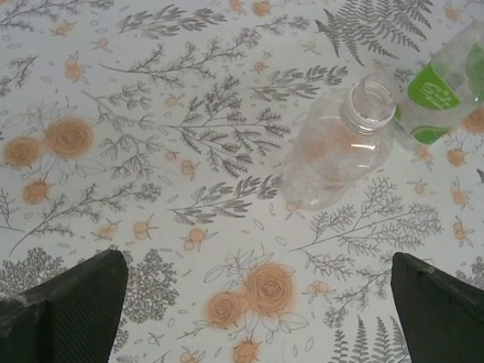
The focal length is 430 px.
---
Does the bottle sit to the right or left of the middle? right
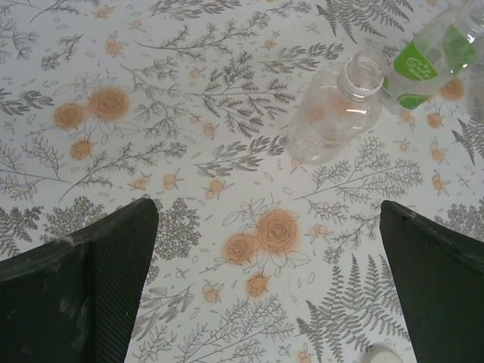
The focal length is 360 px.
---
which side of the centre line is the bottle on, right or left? right
